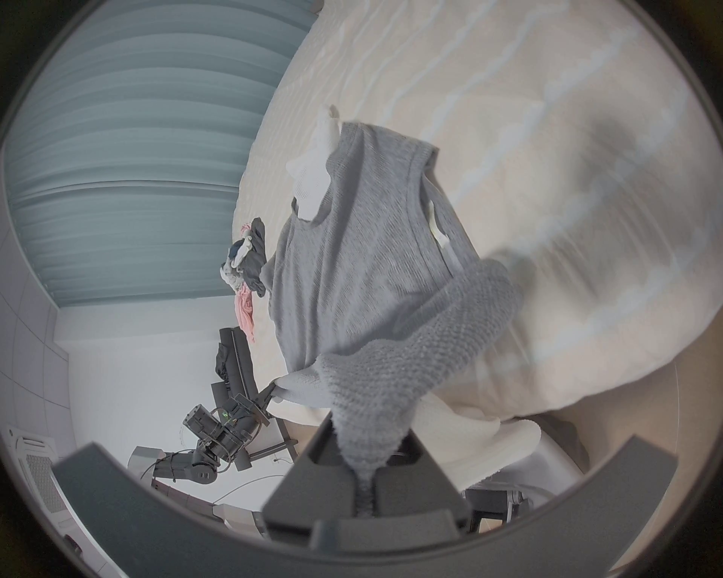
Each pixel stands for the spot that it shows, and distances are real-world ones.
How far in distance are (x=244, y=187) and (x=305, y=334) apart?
1159mm

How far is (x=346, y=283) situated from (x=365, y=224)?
8.7 cm

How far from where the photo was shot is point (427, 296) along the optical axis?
0.180 m

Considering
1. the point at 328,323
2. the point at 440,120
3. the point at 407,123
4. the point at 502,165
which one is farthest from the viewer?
the point at 328,323

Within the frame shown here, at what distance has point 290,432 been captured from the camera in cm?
199.0

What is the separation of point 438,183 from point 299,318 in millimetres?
354

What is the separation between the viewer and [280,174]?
514mm

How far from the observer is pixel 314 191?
0.305m

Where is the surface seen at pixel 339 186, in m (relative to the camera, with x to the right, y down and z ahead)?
(-0.030, -0.142, 0.249)

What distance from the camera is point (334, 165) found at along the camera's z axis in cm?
23.4

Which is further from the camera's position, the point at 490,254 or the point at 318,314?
the point at 318,314

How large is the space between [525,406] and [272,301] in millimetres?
538

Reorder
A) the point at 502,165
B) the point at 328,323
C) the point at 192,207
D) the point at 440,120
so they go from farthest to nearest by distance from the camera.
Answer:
the point at 192,207 > the point at 328,323 > the point at 440,120 > the point at 502,165

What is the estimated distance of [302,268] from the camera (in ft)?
1.227

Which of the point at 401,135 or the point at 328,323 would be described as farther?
the point at 328,323

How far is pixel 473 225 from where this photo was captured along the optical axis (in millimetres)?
150

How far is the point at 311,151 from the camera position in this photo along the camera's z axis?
311 mm

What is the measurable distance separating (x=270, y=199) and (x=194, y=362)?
2.368 m

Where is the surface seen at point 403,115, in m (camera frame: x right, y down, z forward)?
(0.051, -0.209, 0.183)

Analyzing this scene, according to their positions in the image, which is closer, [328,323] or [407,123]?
[407,123]

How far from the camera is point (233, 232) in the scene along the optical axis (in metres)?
1.303

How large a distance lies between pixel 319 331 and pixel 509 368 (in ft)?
0.960

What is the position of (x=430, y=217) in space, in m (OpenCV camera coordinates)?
(0.069, -0.070, 0.179)
